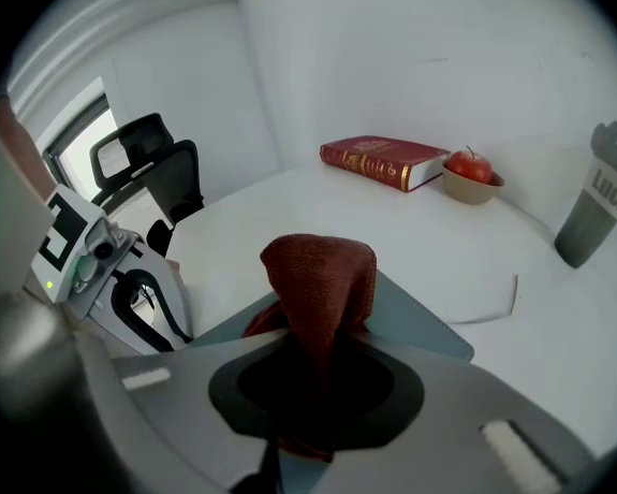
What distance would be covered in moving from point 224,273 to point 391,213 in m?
0.248

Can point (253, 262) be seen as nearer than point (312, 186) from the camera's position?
Yes

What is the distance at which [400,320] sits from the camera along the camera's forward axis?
0.351ft

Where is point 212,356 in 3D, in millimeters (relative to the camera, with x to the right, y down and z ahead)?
(-43, 47, 58)

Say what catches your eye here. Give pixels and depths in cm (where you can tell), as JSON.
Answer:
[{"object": "small bowl", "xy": [469, 186]}, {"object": "red-brown cloth", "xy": [319, 277], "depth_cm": 9.7}]

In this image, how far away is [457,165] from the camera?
0.184 m

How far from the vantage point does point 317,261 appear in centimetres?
10.1

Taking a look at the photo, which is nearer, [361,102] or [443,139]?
[443,139]

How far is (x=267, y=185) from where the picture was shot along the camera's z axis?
395mm

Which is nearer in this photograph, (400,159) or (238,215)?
(400,159)

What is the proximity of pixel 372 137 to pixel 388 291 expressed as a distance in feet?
1.515

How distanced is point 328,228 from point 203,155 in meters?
1.320

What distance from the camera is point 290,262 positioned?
103mm

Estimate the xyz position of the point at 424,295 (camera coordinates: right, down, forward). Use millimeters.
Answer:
(107, 45, 125)

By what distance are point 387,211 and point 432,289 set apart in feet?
0.449

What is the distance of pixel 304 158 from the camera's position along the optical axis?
87.9 cm

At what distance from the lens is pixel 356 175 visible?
334 millimetres

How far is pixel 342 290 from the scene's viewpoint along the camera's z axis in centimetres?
9.6
